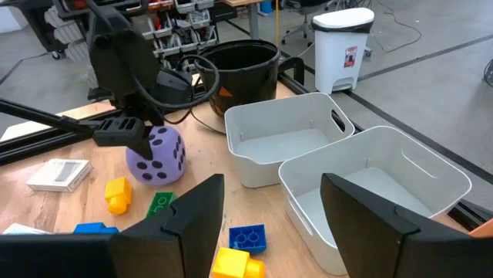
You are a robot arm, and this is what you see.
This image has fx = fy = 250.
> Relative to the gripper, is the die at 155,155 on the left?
Yes.
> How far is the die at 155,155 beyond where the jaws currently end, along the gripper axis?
Approx. 264 mm.
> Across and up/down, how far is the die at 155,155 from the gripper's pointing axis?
156 mm left / 104 mm down.
